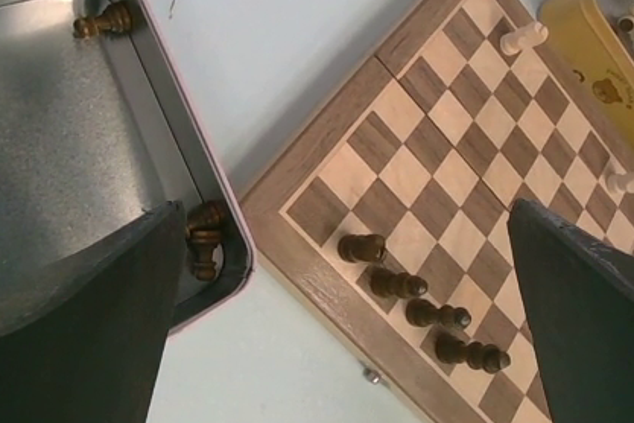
Seen from the camera, would moving rightward make the gripper's sideways miss of the dark brown pawn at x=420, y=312 worse? no
Would a gripper entering from the left border of the photo reach the dark brown pawn sooner than one entering from the right border? no
In standard image coordinates, is the x value of the chequered wooden board at x=447, y=130 less than half the image width? no
